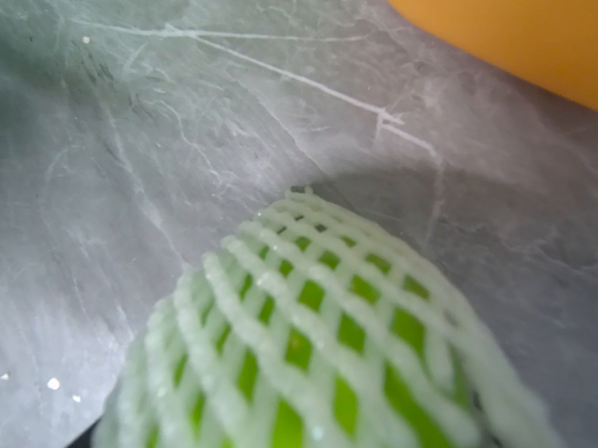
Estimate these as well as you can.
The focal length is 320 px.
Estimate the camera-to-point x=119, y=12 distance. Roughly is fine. 128 mm
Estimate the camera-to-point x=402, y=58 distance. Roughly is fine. 118 mm
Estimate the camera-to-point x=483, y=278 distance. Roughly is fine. 113 mm
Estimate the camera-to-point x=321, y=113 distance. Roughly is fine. 120 mm
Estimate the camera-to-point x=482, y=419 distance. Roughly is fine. 77 mm
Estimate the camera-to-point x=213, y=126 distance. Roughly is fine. 123 mm
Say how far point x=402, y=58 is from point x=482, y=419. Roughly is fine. 110 mm
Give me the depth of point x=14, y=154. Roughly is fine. 129 mm
